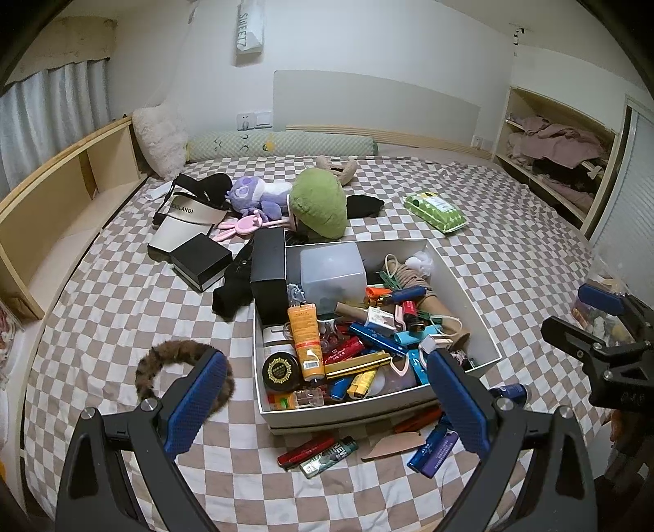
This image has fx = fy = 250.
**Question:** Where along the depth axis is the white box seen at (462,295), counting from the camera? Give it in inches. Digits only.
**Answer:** 13.6

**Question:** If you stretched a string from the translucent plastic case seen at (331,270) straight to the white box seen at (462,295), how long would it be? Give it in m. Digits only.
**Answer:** 0.205

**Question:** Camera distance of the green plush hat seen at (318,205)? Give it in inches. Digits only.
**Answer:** 20.0

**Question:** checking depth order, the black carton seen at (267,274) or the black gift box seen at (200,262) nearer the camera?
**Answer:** black carton

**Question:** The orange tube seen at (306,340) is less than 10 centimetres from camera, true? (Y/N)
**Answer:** N

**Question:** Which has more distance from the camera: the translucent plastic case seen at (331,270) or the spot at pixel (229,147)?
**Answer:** spot at pixel (229,147)

